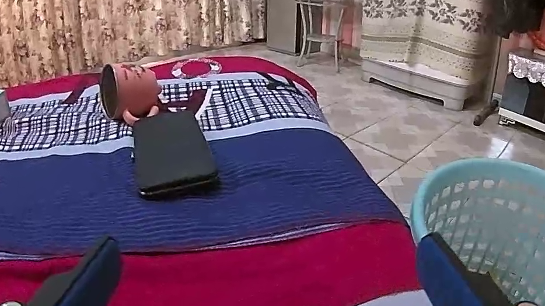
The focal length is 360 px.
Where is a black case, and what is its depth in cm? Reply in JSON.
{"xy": [173, 162], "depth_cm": 35.2}
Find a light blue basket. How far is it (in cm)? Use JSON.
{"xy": [517, 225], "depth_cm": 37.4}
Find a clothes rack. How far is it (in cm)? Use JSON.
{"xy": [491, 107], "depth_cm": 183.3}
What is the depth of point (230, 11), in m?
2.955
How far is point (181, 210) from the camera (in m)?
0.304
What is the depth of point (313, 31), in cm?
281.0
